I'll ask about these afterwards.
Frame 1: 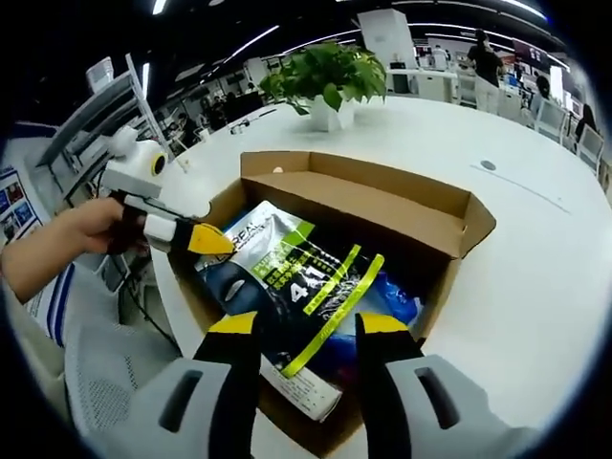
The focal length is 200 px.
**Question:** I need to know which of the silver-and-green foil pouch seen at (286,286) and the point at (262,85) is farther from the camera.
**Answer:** I'd go with the point at (262,85).

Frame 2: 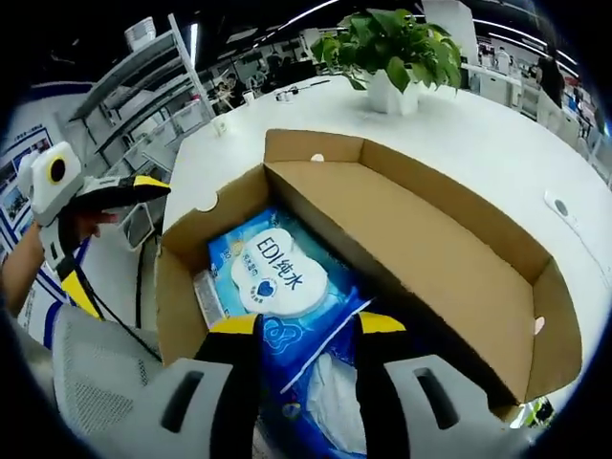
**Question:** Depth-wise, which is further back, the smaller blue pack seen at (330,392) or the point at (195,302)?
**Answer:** The point at (195,302), by depth.

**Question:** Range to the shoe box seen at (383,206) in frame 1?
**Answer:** I'd say 8.3 inches.

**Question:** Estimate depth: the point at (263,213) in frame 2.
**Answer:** The depth is 9.4 inches.

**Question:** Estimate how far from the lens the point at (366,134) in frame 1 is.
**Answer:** About 19.4 inches.

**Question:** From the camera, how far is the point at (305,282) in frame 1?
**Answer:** Maybe 6.2 inches.

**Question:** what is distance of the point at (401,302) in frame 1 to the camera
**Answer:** Looks like 5.5 inches.

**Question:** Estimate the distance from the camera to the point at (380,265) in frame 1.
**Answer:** The point at (380,265) in frame 1 sits about 6.1 inches away.

